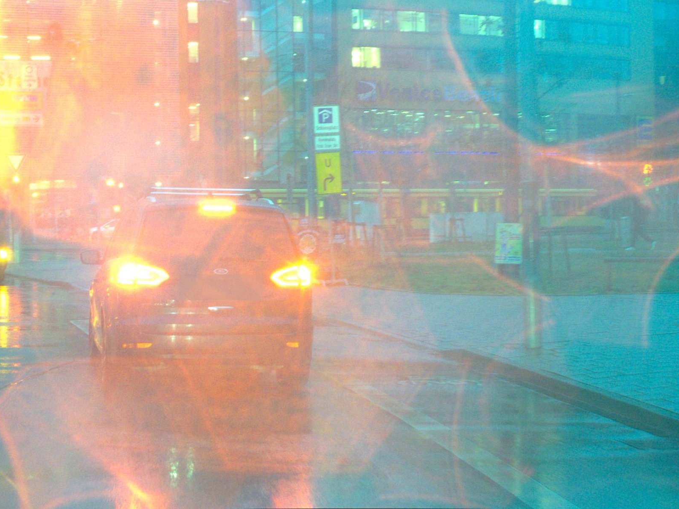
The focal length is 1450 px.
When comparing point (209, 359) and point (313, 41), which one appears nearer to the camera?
point (209, 359)

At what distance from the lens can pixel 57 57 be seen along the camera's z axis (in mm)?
52623

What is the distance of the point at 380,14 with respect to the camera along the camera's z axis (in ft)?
99.9

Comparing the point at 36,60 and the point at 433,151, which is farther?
the point at 36,60

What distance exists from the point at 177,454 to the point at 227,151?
1919 centimetres

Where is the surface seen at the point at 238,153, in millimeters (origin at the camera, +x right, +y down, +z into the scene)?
(-2144, -2127, 30775)

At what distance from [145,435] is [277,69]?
64.5 ft

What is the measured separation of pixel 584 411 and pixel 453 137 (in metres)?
18.7

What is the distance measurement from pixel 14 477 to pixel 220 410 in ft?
139

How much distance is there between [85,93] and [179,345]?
139 ft

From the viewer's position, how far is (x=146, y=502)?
11.7 meters

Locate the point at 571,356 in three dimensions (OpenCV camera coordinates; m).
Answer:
(2.42, 1.06, 15.19)

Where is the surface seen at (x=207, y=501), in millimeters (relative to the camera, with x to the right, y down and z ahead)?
(-1075, 1993, 11848)

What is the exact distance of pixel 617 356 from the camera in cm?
1489

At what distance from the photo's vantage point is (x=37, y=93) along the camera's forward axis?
5260 centimetres

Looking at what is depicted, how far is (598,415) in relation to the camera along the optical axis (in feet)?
38.7

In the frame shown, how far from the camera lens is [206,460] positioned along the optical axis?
1182 centimetres

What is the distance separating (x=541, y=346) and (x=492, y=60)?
1279cm

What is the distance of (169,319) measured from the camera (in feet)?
38.9

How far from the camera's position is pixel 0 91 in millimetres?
52302

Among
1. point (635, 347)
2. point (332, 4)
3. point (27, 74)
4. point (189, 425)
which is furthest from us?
point (27, 74)

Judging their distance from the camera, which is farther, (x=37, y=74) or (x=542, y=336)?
(x=37, y=74)

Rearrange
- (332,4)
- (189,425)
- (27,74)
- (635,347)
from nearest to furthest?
(189,425)
(635,347)
(332,4)
(27,74)
